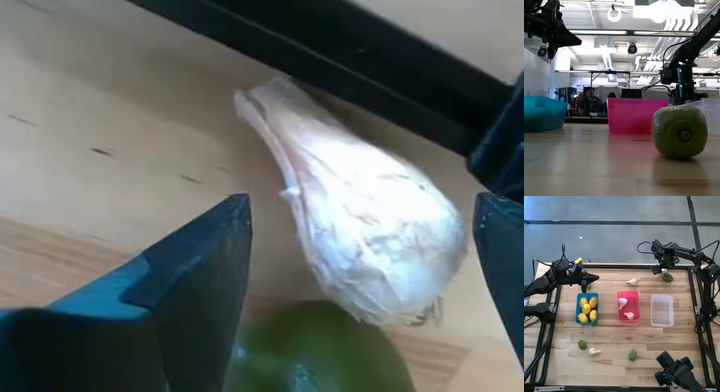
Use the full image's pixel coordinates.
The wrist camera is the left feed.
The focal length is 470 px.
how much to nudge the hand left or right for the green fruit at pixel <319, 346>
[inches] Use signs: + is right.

-0.5

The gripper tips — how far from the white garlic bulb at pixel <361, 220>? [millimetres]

9

